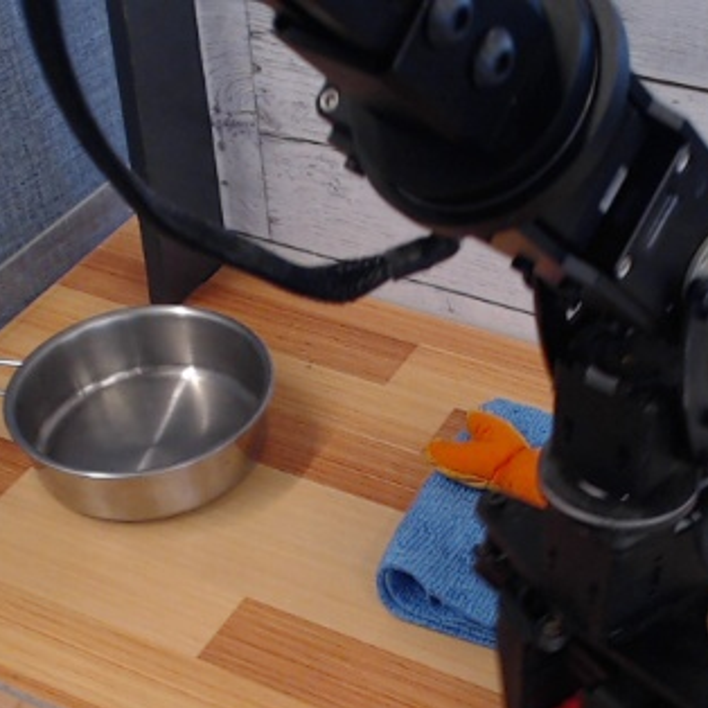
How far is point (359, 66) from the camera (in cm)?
19.7
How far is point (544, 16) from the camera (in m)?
0.208
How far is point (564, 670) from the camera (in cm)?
41.0
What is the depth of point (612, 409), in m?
0.314
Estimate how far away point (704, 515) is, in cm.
34.8
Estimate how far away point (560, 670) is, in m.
0.408
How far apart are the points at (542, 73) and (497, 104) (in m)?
0.011
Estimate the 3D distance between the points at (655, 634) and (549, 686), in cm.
5.9
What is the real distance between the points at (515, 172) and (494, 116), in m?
0.010
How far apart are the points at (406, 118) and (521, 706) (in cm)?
22.8
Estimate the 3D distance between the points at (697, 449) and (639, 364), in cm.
2.4
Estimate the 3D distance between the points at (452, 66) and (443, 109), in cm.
0.6
